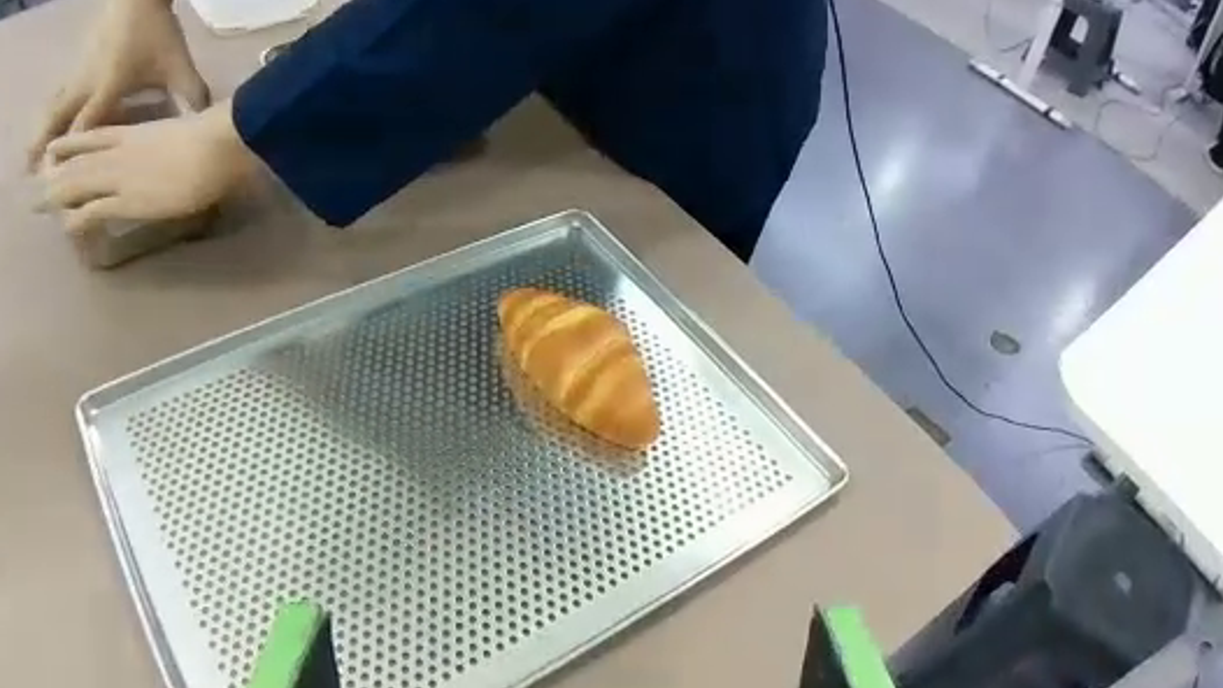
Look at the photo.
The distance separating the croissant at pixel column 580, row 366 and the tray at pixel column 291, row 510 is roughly 7.5 inches.
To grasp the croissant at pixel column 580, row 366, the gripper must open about 2.6 inches.
